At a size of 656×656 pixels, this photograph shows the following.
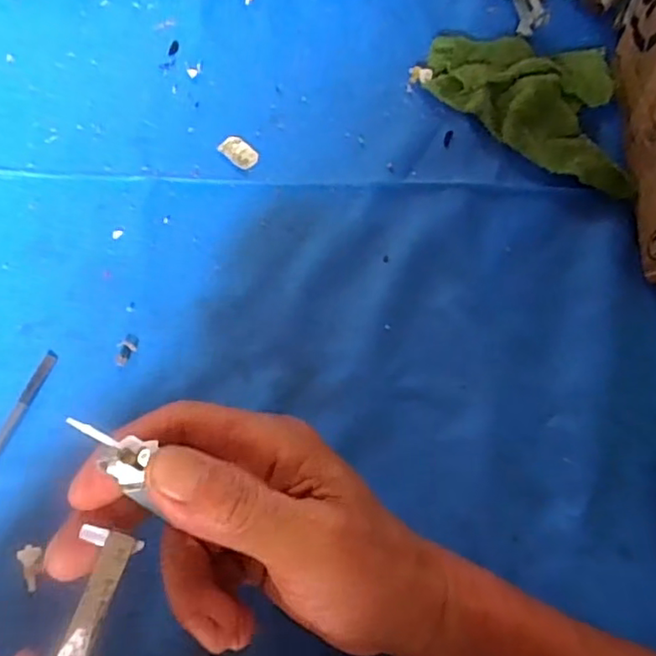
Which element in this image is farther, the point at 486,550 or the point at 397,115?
the point at 397,115

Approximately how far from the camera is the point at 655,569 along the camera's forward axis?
0.983 ft

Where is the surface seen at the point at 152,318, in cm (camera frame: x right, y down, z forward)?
(-9.6, -0.5, 33.2)

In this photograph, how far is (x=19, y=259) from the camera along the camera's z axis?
340 mm

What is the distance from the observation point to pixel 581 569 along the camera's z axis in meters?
0.298

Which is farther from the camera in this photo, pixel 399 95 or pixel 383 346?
pixel 399 95

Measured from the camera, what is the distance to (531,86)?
39.9 centimetres

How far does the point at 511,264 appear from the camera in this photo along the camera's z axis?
0.371 metres

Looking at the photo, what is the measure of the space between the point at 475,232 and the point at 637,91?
0.143 metres

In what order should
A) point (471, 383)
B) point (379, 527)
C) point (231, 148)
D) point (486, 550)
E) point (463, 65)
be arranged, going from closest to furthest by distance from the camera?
point (379, 527) < point (486, 550) < point (471, 383) < point (231, 148) < point (463, 65)

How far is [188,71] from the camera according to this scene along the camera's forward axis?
40.5 centimetres

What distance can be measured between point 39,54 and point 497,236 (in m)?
0.322

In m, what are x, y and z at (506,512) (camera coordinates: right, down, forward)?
(0.090, 0.093, 0.308)

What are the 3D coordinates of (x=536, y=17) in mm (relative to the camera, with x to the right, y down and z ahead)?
(153, -228, 446)

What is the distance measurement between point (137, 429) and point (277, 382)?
11.4 cm

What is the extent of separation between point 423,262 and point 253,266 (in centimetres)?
10.0

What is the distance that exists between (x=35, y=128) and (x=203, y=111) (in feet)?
0.338

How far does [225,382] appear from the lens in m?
0.324

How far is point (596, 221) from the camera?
386mm

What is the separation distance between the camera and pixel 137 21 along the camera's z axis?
0.422 metres

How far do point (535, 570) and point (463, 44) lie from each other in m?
0.346

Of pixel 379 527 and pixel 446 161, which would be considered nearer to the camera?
pixel 379 527

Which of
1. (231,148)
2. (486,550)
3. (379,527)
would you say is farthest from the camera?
(231,148)
